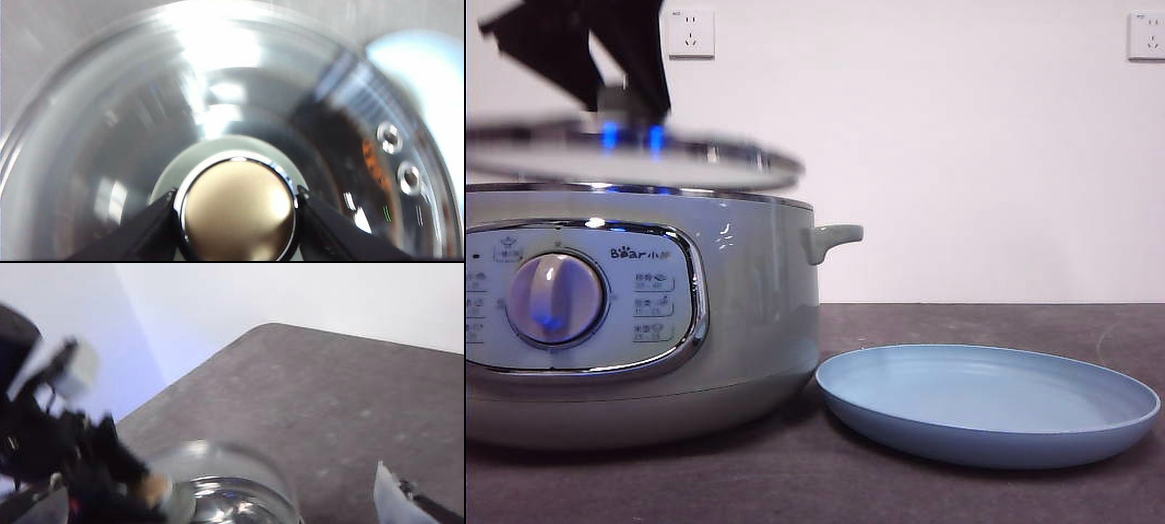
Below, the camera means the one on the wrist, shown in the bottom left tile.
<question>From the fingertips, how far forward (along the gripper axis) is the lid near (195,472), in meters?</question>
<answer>0.354 meters</answer>
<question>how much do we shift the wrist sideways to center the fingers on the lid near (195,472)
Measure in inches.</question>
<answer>1.2 inches left</answer>
